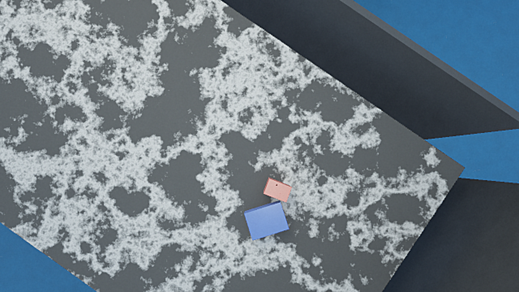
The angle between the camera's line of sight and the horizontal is 88°.
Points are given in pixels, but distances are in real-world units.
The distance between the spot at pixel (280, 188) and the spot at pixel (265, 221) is 10 centimetres.
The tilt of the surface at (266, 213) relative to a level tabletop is 0°.
